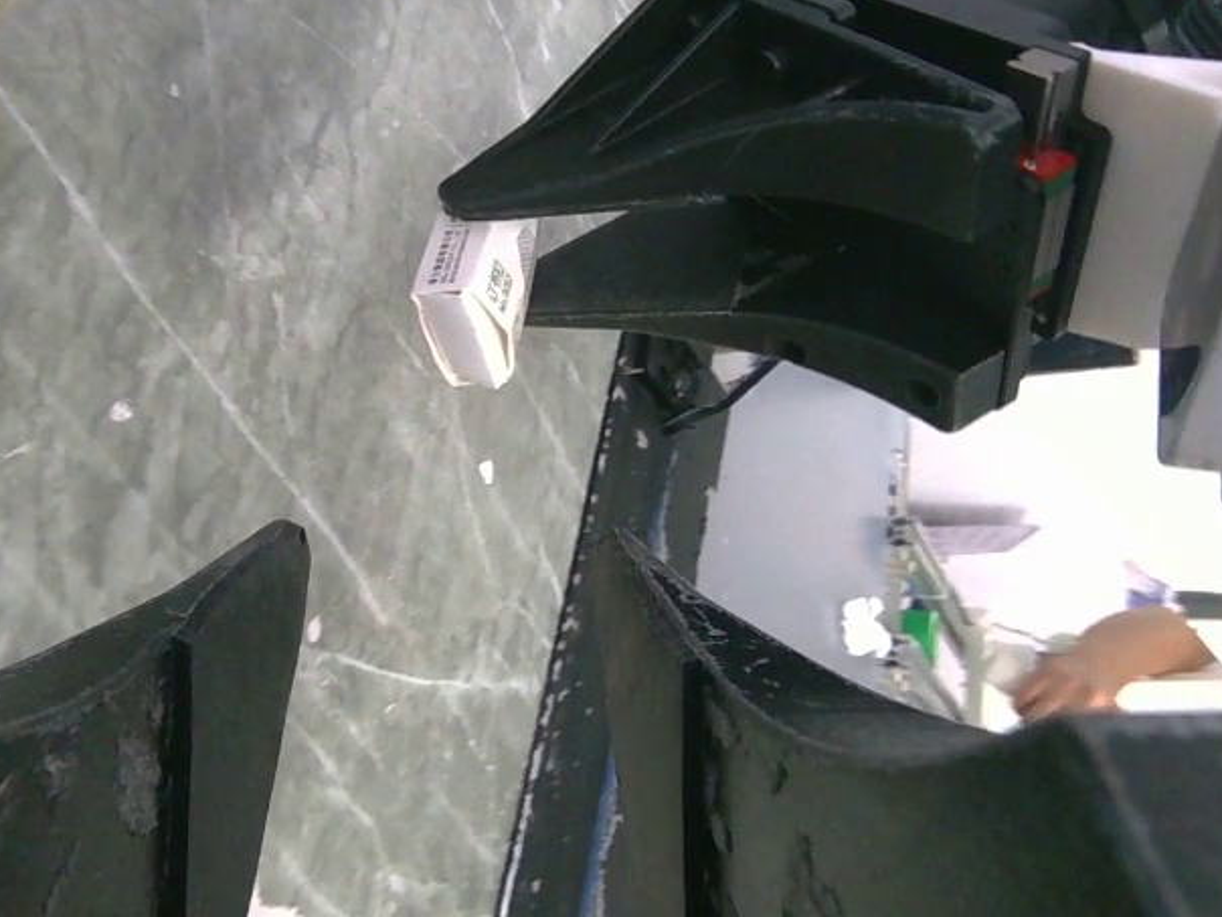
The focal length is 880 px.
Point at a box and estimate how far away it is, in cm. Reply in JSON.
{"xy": [476, 264], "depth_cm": 20.1}
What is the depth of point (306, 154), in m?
0.297
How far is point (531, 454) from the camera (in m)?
0.388
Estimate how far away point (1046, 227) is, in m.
0.159
